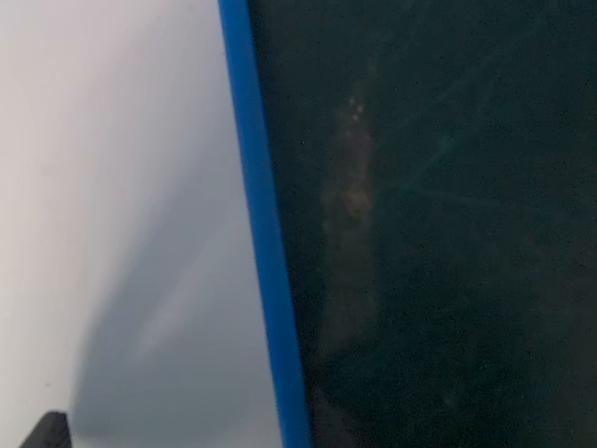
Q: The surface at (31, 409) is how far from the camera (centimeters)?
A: Looks like 10.0 cm.
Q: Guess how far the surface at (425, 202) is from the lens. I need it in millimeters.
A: I'd estimate 90 mm.
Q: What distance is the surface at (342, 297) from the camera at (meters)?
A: It's about 0.095 m away.
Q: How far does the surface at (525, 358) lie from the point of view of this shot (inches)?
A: I'd estimate 3.5 in.
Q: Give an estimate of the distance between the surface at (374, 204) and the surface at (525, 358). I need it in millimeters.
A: 32 mm
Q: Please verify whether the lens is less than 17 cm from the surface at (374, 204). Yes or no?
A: Yes
